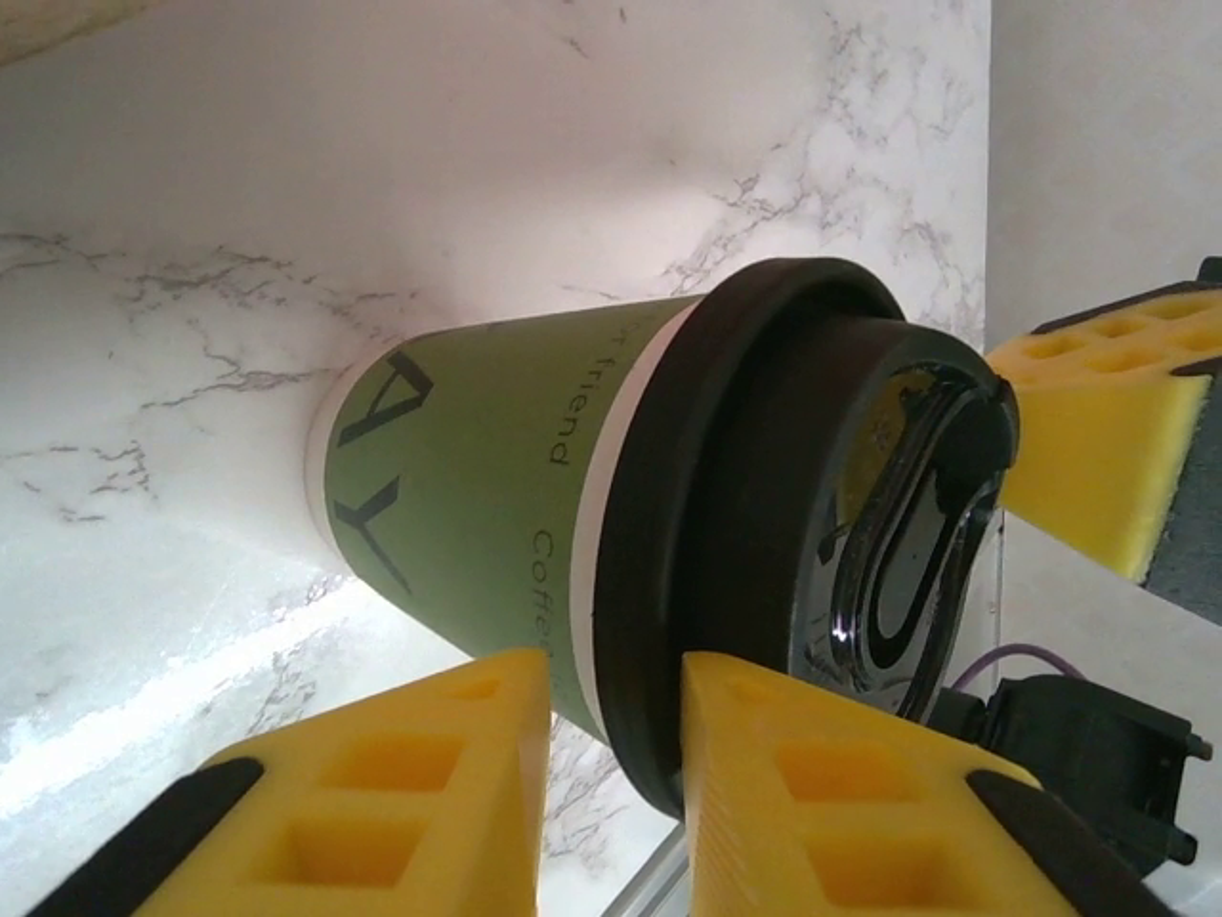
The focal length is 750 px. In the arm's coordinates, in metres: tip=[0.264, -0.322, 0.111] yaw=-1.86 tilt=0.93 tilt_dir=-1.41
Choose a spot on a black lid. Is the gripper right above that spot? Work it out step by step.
Black lid: at (764, 516)
Going straight down, the gripper lands at: (616, 688)
Offset right in the picture ~ 0.007 m
Offset up in the picture ~ 0.024 m
Picture right, in the arm's axes = (cos(yaw), sin(yaw)) = (cos(-1.86), sin(-1.86)) = (-0.285, -0.958)
Picture up, in the arm's axes = (-sin(yaw), cos(yaw)) = (0.958, -0.285)
Move = offset right * picture right + offset up * picture up = 0.007 * (-0.285, -0.958) + 0.024 * (0.958, -0.285) = (0.021, -0.014) m
Goal = tip + move = (0.264, -0.322) + (0.021, -0.014) = (0.285, -0.336) m
Distance to move = sqrt(0.021**2 + (-0.014)**2) = 0.025 m
Lined up (within 0.02 m)? 0.025 >= 0.02, so no
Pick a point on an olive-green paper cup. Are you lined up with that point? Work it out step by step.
Olive-green paper cup: at (487, 488)
Going straight down, the gripper lands at: (616, 688)
Offset right in the picture ~ 0.003 m
Offset up in the picture ~ 0.023 m
Picture right, in the arm's axes = (cos(yaw), sin(yaw)) = (cos(-1.86), sin(-1.86)) = (-0.285, -0.958)
Picture up, in the arm's axes = (-sin(yaw), cos(yaw)) = (0.958, -0.285)
Move = offset right * picture right + offset up * picture up = 0.003 * (-0.285, -0.958) + 0.023 * (0.958, -0.285) = (0.021, -0.009) m
Goal = tip + move = (0.264, -0.322) + (0.021, -0.009) = (0.285, -0.331) m
Distance to move = sqrt(0.021**2 + (-0.009)**2) = 0.023 m
Lined up (within 0.02 m)? 0.023 >= 0.02, so no
